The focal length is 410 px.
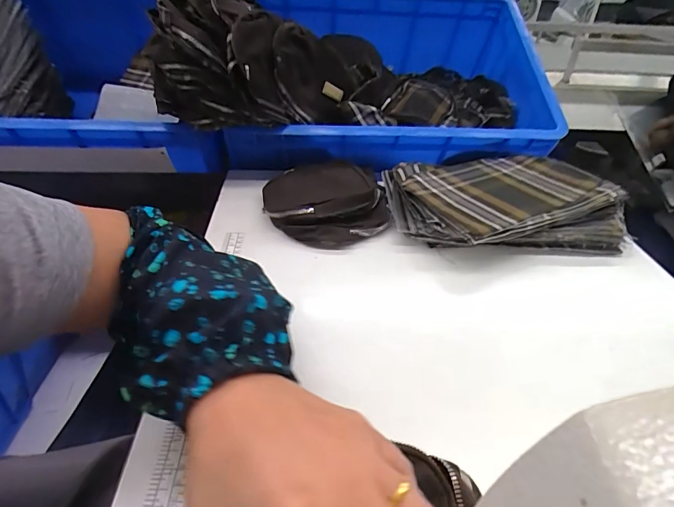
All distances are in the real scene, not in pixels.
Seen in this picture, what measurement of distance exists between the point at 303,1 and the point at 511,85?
0.497 m

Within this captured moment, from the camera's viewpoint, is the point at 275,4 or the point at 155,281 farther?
the point at 275,4

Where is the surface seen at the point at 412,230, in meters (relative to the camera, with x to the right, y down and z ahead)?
(0.091, -0.027, 0.489)

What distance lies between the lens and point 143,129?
53.8 cm

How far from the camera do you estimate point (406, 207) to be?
20.01 inches

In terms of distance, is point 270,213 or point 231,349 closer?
point 231,349

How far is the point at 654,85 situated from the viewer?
985mm

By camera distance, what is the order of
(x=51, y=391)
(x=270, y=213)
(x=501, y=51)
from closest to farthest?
1. (x=270, y=213)
2. (x=51, y=391)
3. (x=501, y=51)

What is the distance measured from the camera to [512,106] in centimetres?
75.7

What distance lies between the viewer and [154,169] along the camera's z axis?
592 mm

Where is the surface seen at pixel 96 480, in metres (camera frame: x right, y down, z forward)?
(-0.214, 0.201, 0.361)

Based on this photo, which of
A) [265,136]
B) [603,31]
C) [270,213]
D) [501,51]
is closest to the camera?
[270,213]

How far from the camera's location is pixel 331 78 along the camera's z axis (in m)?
0.638

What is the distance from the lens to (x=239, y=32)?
50.4cm

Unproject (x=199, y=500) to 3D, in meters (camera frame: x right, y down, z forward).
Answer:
(-0.062, 0.112, 0.184)

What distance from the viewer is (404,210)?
513mm

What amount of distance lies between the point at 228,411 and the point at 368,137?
48.0 cm

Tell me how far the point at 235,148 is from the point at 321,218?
0.203 meters

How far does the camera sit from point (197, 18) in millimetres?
487

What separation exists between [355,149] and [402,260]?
0.725ft

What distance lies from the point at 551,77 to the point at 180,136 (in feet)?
3.070

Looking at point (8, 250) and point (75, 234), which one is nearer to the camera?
point (8, 250)

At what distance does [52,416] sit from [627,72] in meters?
1.409
